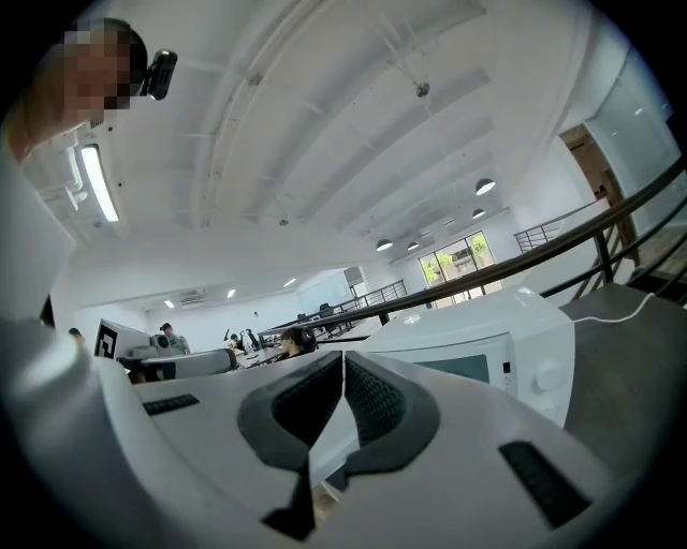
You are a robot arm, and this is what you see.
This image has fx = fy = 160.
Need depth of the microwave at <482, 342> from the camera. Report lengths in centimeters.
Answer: about 21.4 cm
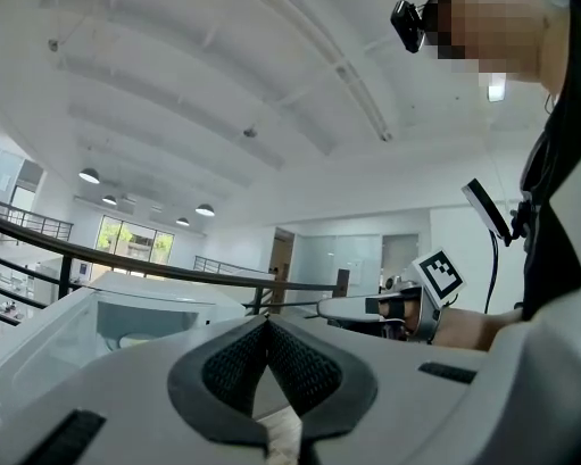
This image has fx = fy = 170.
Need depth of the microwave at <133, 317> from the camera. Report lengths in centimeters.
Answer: about 42.8 cm
